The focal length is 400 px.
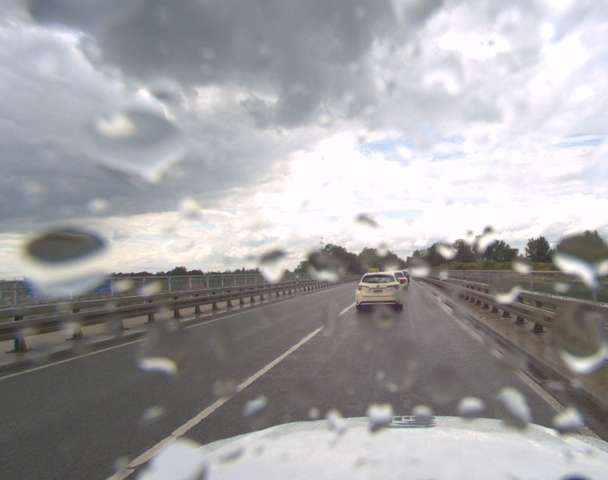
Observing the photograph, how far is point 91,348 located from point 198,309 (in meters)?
6.18

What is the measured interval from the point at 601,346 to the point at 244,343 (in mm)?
6726

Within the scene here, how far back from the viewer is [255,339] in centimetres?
942

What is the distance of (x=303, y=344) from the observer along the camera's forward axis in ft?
27.4

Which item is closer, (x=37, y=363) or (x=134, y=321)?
(x=37, y=363)

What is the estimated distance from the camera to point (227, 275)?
25674 mm

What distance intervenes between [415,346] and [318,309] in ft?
29.4

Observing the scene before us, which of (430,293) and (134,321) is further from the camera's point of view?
(430,293)

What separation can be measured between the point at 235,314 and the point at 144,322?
10.7ft

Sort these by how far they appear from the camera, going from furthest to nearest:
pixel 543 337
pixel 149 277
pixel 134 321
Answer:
pixel 149 277
pixel 134 321
pixel 543 337

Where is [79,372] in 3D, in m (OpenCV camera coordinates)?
(-3.30, 2.03, 7.03)

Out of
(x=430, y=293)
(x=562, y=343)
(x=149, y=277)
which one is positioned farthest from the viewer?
(x=430, y=293)

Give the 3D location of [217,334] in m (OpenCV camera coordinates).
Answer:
(-1.96, 2.28, 10.37)

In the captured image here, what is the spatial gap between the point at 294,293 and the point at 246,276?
385 cm

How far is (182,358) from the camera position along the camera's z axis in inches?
309

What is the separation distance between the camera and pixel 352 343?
8273 millimetres

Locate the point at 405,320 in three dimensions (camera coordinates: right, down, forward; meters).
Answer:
(2.98, 2.32, 11.30)

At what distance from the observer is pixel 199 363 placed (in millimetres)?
7237

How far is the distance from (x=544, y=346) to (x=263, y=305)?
46.1 feet

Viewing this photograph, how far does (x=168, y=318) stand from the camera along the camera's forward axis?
13.9m

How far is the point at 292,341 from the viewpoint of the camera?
8.73 meters

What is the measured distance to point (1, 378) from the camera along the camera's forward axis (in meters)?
6.90

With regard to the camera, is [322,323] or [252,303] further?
[252,303]
